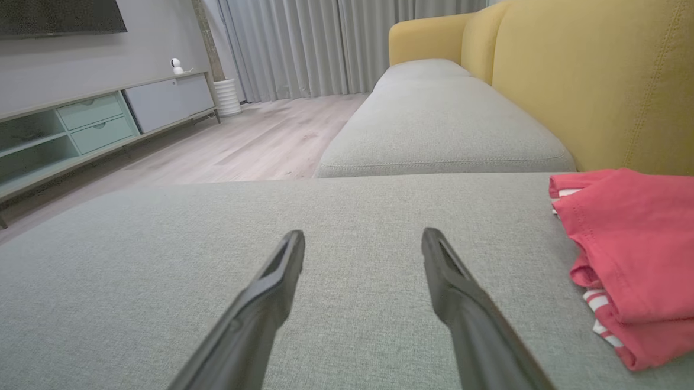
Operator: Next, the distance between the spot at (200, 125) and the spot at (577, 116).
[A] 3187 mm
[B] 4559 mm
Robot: [A] 3187 mm
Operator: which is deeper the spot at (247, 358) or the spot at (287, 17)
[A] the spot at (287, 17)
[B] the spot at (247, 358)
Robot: [A] the spot at (287, 17)
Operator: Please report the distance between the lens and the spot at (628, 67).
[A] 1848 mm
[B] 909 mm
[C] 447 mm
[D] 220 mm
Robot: [C] 447 mm
